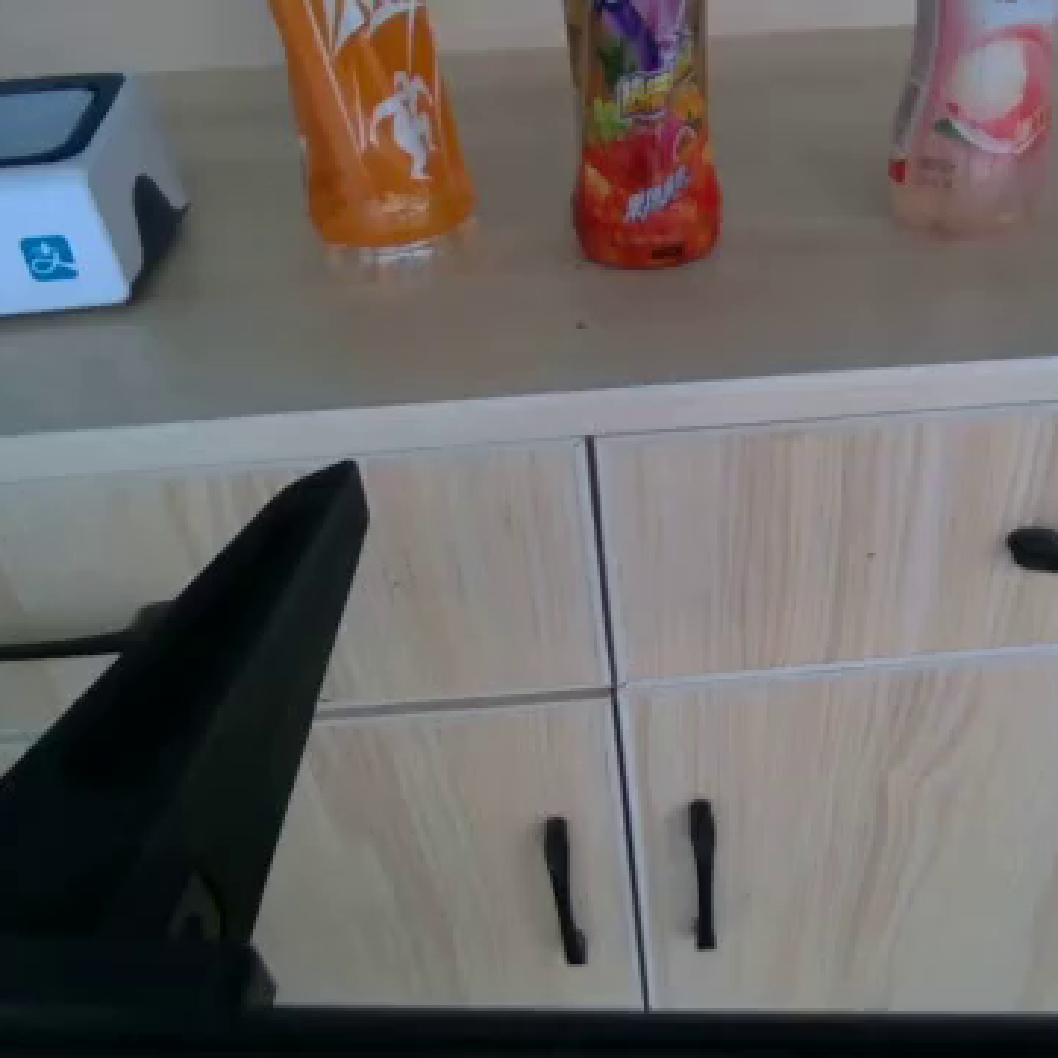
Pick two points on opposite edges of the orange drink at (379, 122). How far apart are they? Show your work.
Actual size ≈ 5.8 cm
Edges: (300, 138), (453, 109)
Size in pixels = √((453 − 300)² + (138 − 109)²) = 156 px
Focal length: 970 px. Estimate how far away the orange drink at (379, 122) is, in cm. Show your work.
Depth = focal length × actual size ÷ size in pixels = 970 × 5.8 ÷ 156 = 36.1 cm
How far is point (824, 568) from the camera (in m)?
0.39
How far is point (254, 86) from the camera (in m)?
0.59
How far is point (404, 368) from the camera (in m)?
0.34
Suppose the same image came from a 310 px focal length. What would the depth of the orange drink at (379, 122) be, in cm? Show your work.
Depth = focal length × actual size ÷ size in pixels = 310 × 5.8 ÷ 156 = 11.5 cm
